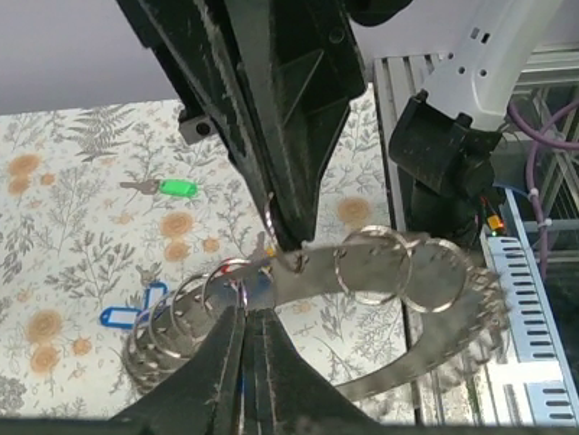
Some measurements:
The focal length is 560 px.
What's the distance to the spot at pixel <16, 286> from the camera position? 606 mm
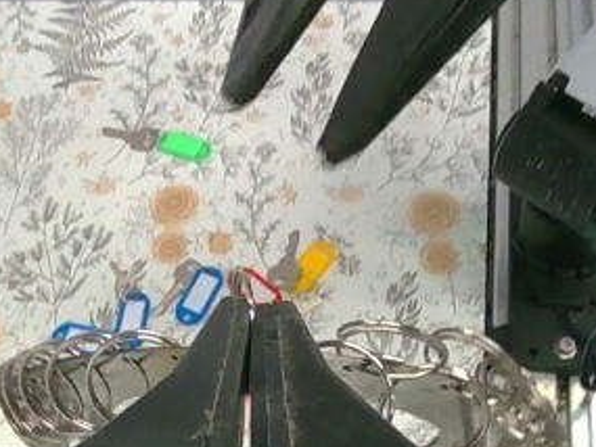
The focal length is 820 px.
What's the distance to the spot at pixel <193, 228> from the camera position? 632 mm
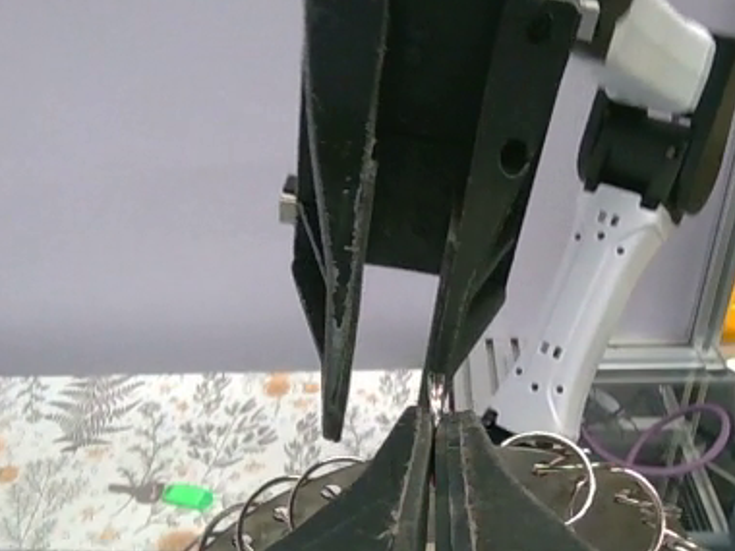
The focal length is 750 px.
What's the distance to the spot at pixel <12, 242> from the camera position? 855 mm
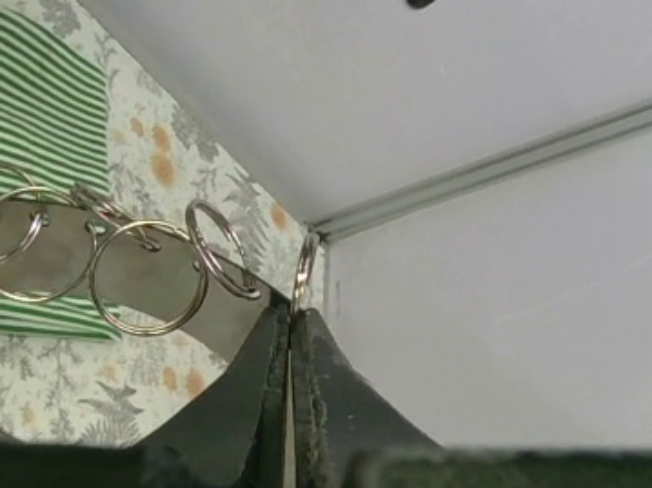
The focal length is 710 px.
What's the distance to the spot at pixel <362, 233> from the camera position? 1113 mm
